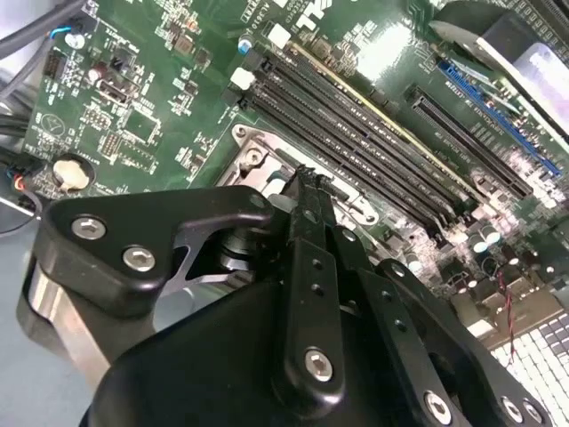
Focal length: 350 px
Estimate the depth separation of the spot at [293, 83] relative to the spot at [339, 253]. (in centimeters) Behind the spot at [339, 253], at a greater camera distance, sits the spot at [293, 83], by 5.8cm.
Less than 12cm between the lens and the spot at [499, 380]? Answer yes or no. Yes.
i need the depth for the spot at [487, 123]
(in centimeters) The range from the camera to the spot at [487, 123] is 18.0cm.
How far are the spot at [487, 123] and the spot at [339, 253] from each other in centimeters? The actual distance between the spot at [487, 123] and the spot at [339, 253] is close to 12.6cm.
